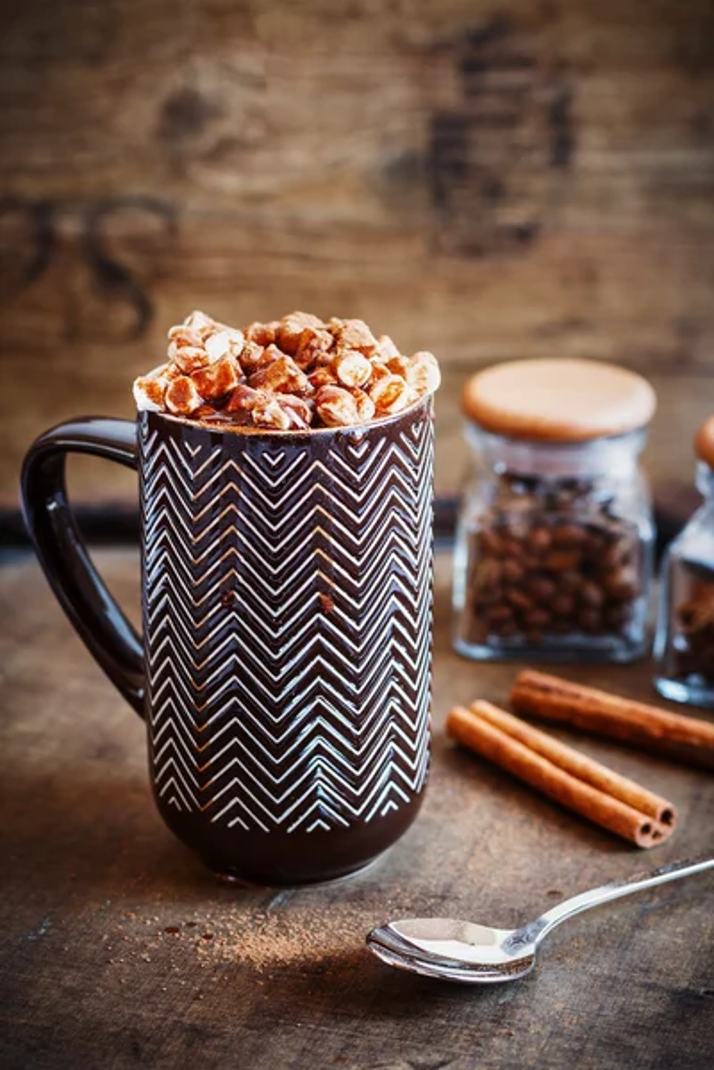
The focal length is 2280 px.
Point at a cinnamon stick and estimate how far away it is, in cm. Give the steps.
Pixel: (563, 774)
Endpoints: (450, 712), (670, 833)
Apparent span = √((670 − 450)² + (833 − 712)²) = 251 px
True span ≈ 7.8 cm
Depth = focal length × true span ÷ apparent span = 2280 × 7.8 ÷ 251 = 70.9 cm
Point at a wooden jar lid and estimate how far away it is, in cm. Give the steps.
Pixel: (559, 400)
Endpoints: (463, 398), (655, 402)
Apparent span = √((655 − 463)² + (402 − 398)²) = 192 px
True span ≈ 6.6 cm
Depth = focal length × true span ÷ apparent span = 2280 × 6.6 ÷ 192 = 78.4 cm
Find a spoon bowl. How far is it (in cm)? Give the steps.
Pixel: (454, 949)
Endpoints: (368, 940), (534, 960)
Apparent span = √((534 − 368)² + (960 − 940)²) = 167 px
True span ≈ 4.6 cm
Depth = focal length × true span ÷ apparent span = 2280 × 4.6 ÷ 167 = 62.8 cm
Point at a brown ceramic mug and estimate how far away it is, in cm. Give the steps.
Pixel: (265, 630)
Endpoints: (197, 423), (340, 872)
Apparent span = √((340 − 197)² + (872 − 423)²) = 471 px
True span ≈ 13.1 cm
Depth = focal length × true span ÷ apparent span = 2280 × 13.1 ÷ 471 = 63.4 cm
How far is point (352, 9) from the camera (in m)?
0.892
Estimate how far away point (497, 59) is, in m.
0.902
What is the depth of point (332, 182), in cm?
92.6
